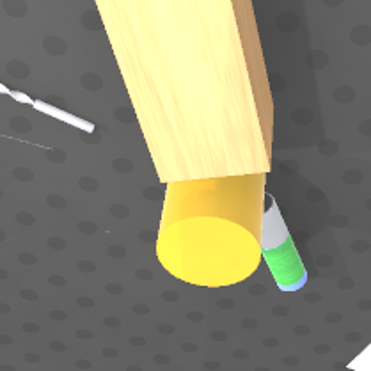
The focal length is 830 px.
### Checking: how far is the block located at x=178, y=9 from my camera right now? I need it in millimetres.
250

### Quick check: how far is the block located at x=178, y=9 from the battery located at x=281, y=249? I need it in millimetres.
135

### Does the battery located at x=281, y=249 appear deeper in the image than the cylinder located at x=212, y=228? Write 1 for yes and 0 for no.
1

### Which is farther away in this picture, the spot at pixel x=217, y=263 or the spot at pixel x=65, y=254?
spot at pixel x=65, y=254

